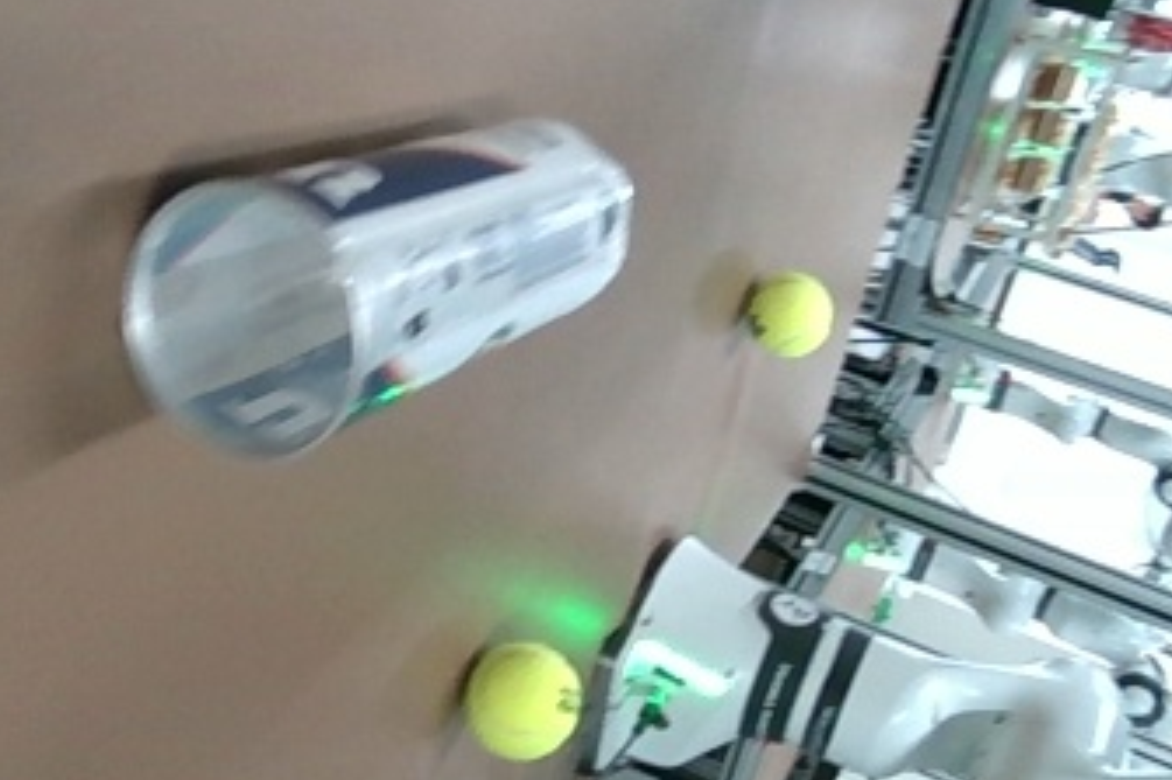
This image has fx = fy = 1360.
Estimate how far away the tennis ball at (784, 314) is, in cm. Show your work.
True span ≈ 6.9 cm
Edge pixels: (746, 314), (834, 314)
Span in pixels = 834 - 746 = 88 px
Depth = focal length · true span / span in pixels = 1360 · 6.9 / 88 = 106.6 cm
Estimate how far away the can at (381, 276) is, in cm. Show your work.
True span ≈ 6.8 cm
Edge pixels: (358, 160), (404, 393)
Span in pixels = √((404 - 358)² + (393 - 160)²) = 237 px
Depth = focal length · true span / span in pixels = 1360 · 6.8 / 237 = 39.0 cm
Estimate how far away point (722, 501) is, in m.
1.323
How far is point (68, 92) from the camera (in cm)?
32.4
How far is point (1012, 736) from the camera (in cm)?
102.5
